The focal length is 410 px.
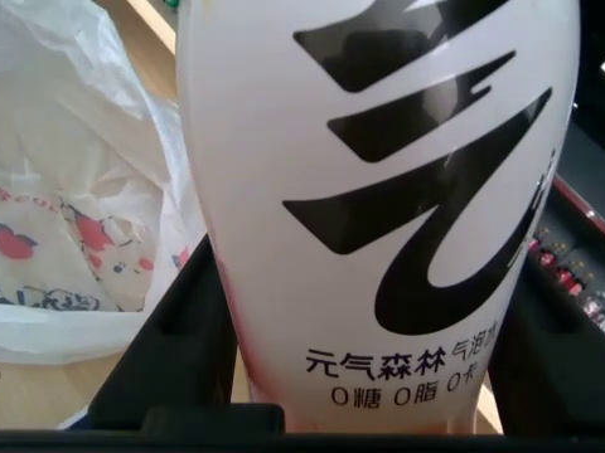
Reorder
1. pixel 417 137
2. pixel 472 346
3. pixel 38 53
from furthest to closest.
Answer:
pixel 38 53
pixel 472 346
pixel 417 137

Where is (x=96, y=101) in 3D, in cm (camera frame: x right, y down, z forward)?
(-18.8, -11.5, 38.5)

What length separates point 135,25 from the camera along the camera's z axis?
0.605 m

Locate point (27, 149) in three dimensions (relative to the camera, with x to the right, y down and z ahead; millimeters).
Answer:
(-245, -69, 377)

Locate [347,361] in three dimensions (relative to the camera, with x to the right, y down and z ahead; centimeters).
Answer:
(0.8, 2.4, 7.4)

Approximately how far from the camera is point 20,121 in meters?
0.372

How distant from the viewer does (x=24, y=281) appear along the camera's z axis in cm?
27.7

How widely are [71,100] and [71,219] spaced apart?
4.53 inches

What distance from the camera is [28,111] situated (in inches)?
14.76

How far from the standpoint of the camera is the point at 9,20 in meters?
0.326

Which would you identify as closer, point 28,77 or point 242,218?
point 242,218

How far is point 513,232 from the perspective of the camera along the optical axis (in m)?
0.066

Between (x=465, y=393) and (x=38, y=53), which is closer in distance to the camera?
(x=465, y=393)

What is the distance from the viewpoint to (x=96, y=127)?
16.10 inches

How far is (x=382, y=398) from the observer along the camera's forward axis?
0.078 meters

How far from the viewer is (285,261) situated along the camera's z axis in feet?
0.220

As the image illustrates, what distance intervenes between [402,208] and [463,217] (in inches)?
0.40

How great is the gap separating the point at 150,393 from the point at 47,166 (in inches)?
15.34

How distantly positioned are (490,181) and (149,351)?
0.065 meters

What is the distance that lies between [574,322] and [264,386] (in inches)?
2.51

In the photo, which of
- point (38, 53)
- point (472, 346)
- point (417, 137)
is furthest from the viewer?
point (38, 53)

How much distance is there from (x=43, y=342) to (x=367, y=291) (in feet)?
0.736

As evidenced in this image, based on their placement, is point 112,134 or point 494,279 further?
point 112,134
